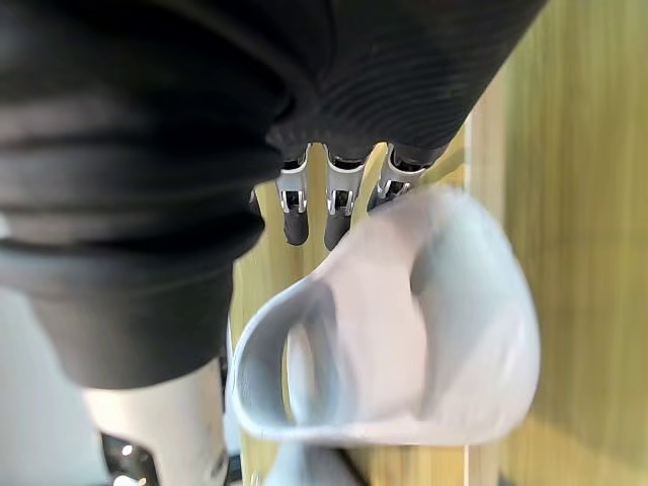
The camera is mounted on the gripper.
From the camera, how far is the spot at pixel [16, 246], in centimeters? 4.5 cm
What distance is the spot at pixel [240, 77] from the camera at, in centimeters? 4.6 cm
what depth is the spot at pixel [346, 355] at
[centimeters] 17.6 cm
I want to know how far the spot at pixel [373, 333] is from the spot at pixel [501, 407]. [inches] 2.5 in
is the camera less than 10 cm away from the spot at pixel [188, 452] yes
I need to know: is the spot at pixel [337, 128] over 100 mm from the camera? no
